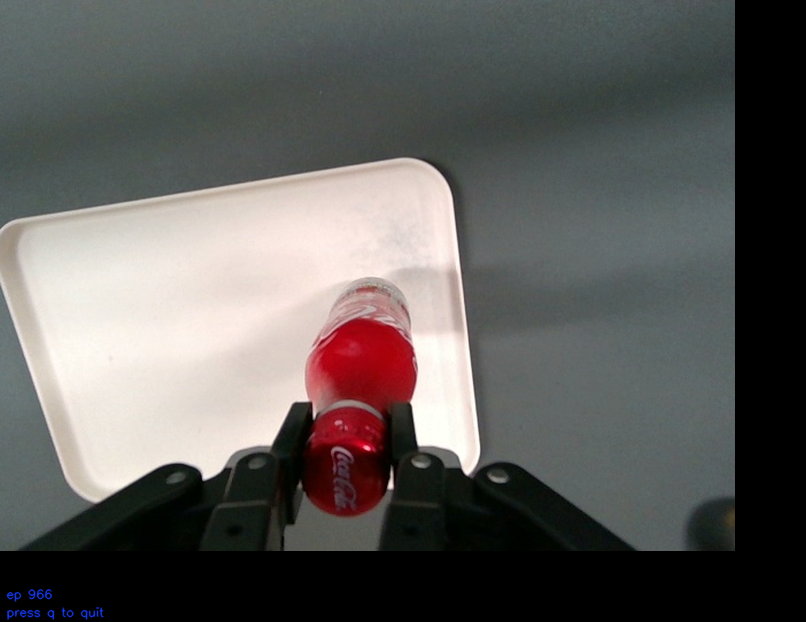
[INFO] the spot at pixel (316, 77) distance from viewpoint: 0.310 m
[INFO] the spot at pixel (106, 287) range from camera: 0.361 m
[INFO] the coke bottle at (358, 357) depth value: 0.180 m
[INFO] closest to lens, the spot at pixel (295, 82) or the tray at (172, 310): the spot at pixel (295, 82)
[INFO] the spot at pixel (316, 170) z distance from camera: 0.325 m
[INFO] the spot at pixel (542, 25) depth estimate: 0.290 m
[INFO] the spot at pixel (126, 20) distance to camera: 0.312 m
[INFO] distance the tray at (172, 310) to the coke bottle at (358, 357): 0.240 m
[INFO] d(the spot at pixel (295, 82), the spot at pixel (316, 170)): 0.063 m
